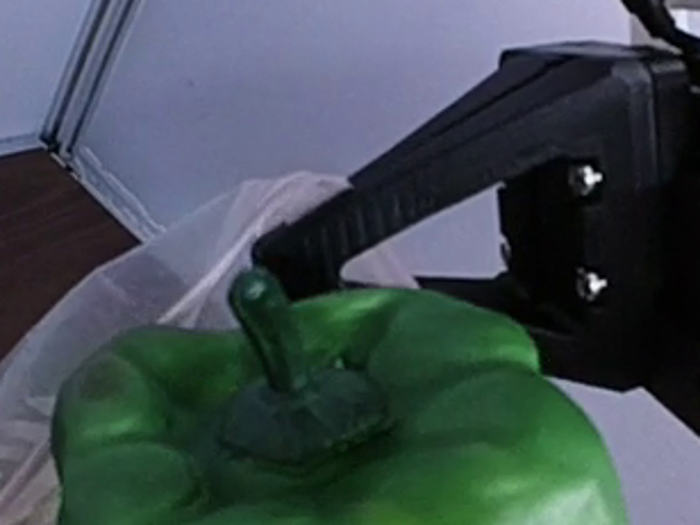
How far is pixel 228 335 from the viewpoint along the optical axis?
0.09m

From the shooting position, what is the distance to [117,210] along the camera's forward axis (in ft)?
2.11

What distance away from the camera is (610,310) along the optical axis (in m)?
0.14

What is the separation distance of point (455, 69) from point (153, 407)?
1.601 ft

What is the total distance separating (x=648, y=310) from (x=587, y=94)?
4.6cm

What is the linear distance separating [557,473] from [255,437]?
0.096ft

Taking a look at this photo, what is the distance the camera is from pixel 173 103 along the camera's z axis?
64.7cm

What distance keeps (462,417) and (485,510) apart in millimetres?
12

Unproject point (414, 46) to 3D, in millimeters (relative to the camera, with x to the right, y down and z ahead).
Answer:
(47, -158, 542)

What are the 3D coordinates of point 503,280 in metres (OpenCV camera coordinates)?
(0.035, 0.004, 0.172)

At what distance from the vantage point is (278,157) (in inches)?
24.17

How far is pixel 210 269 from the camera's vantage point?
15.1 cm

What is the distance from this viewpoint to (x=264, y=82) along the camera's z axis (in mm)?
603

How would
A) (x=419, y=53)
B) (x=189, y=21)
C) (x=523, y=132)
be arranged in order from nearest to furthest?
(x=523, y=132) < (x=419, y=53) < (x=189, y=21)

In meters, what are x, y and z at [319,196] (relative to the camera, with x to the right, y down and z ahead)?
(-0.006, -0.013, 0.147)

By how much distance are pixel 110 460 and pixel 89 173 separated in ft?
2.13

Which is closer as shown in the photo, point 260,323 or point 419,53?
point 260,323

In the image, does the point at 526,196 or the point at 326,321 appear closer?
the point at 326,321

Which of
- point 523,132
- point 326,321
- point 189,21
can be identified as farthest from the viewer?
point 189,21

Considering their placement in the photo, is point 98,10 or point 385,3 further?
point 98,10

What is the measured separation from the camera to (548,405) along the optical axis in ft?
0.24

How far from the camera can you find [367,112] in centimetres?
57.2
